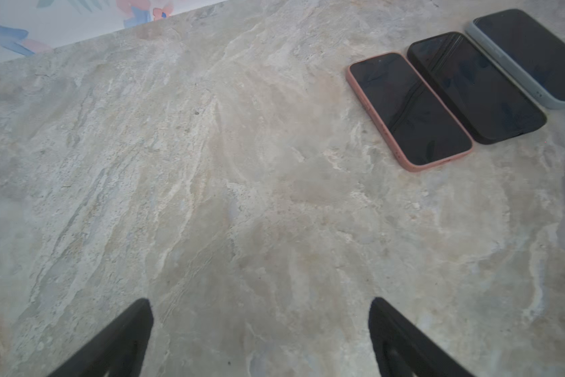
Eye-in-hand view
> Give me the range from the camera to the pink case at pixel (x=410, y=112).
248mm
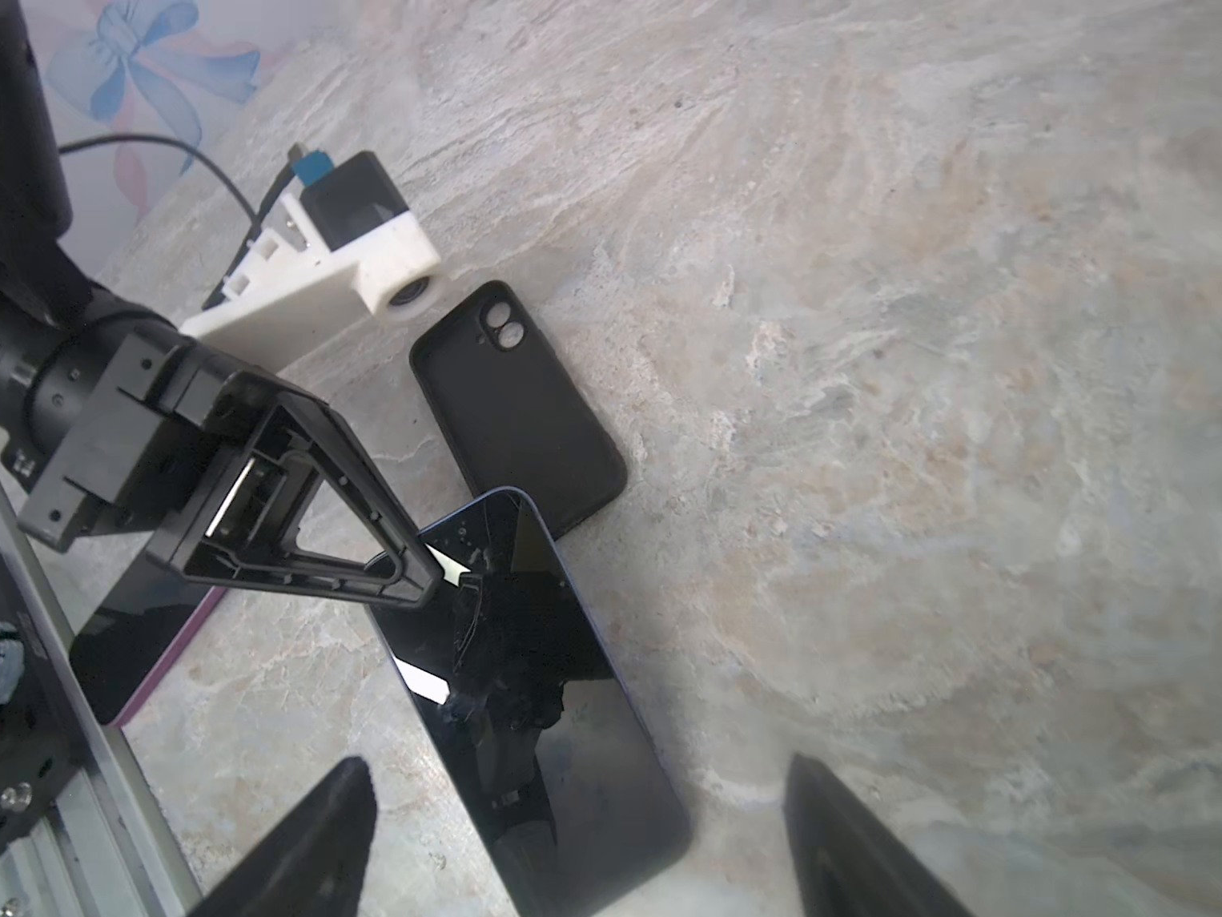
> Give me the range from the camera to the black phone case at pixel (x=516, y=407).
296mm
